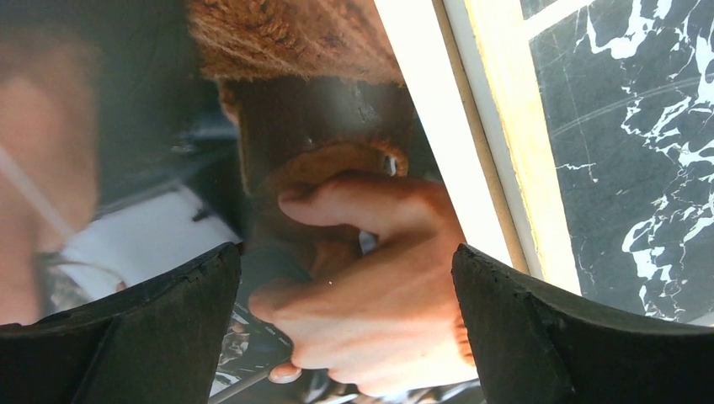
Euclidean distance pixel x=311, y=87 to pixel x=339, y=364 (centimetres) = 14.8
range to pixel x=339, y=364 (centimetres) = 19.6
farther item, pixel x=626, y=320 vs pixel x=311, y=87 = pixel x=311, y=87
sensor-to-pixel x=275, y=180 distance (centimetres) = 13.1
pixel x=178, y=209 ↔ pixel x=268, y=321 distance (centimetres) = 7.0
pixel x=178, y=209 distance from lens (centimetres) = 13.1
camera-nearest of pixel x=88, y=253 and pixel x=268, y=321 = pixel x=88, y=253
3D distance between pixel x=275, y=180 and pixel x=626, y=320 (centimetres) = 10.6
